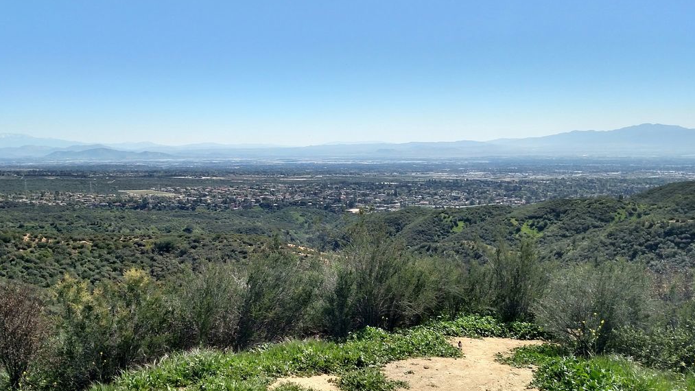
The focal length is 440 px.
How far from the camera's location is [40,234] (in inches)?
1147

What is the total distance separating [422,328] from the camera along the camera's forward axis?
33.6 ft

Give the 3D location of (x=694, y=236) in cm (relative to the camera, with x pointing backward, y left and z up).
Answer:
(-2800, -2108, -251)

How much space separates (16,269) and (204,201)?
4992 cm

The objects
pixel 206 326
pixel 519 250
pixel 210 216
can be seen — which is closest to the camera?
pixel 206 326

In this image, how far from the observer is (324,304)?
10.6m

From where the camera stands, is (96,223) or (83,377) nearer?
(83,377)

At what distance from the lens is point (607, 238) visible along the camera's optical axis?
30613 millimetres

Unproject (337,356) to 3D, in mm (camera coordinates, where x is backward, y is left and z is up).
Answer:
(-7448, 184, -2730)

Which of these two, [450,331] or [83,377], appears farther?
[450,331]

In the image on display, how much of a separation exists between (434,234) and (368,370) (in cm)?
3348

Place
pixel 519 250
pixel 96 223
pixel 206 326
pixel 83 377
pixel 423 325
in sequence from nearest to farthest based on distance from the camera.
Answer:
pixel 83 377, pixel 206 326, pixel 423 325, pixel 519 250, pixel 96 223

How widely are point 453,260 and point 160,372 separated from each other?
37.7 feet

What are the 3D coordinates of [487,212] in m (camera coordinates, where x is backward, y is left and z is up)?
(-45.79, -14.21, -1.82)

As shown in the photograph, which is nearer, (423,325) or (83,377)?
(83,377)

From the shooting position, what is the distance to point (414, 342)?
8675 millimetres

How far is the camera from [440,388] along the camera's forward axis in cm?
650

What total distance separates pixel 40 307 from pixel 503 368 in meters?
8.90

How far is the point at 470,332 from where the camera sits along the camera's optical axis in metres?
10.5

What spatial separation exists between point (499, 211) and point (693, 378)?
134ft

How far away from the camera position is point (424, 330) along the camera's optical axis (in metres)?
9.91

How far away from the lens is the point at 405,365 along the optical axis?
7504 mm

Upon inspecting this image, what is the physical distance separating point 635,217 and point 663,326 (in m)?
30.7
